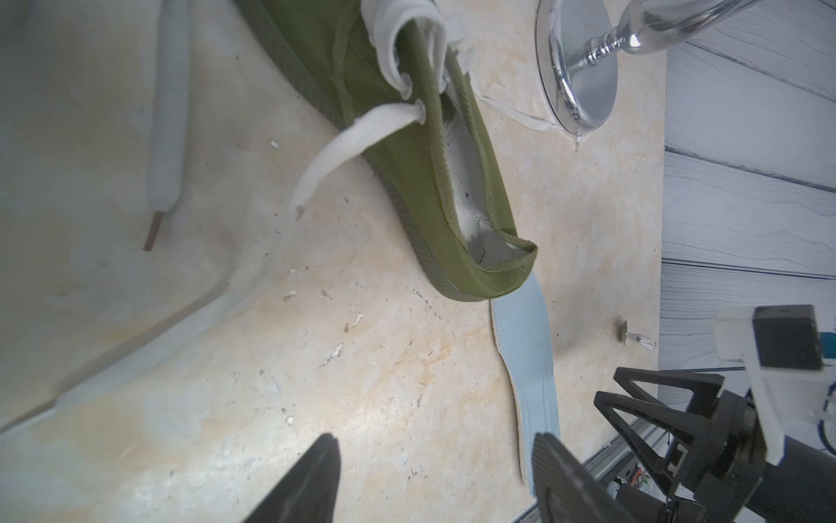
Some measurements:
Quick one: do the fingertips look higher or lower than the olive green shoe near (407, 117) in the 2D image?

lower

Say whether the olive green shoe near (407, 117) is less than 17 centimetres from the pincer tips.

yes

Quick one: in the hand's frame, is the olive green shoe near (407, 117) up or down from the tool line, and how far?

up by 8.8 centimetres

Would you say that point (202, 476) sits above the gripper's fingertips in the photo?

no

